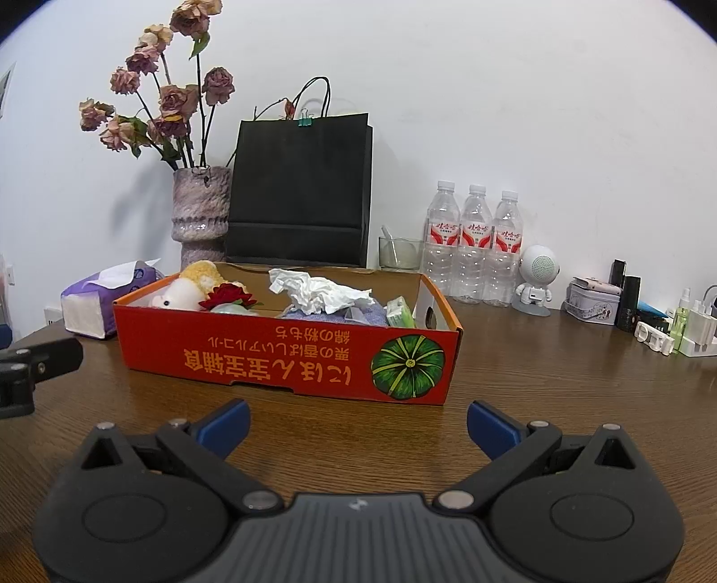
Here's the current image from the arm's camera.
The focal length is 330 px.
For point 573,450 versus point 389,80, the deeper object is point 389,80.
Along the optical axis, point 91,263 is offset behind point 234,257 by 18.8 centimeters.
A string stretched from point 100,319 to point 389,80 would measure 66.0 centimeters.
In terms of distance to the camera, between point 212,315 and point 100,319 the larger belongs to point 100,319.
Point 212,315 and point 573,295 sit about 67.1 centimeters from each other.
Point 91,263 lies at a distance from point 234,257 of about 63.1 centimeters.
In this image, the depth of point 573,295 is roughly 59.9 centimeters.
